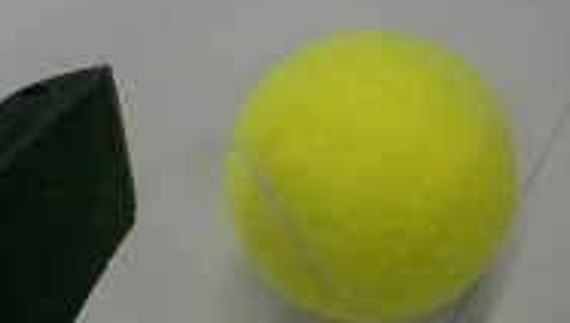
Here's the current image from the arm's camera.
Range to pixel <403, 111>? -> Estimated at 12.3 centimeters.
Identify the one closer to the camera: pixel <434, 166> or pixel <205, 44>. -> Pixel <434, 166> is nearer the lens.
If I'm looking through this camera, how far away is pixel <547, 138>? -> Roughly 19.5 centimeters.
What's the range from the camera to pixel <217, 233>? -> 18.1 centimeters or so.
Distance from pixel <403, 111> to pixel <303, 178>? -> I get 2.3 centimeters.
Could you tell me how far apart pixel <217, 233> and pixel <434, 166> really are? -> Estimated: 7.7 centimeters.
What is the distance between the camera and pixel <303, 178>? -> Maybe 12.4 centimeters.
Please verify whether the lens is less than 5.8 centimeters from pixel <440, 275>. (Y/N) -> N
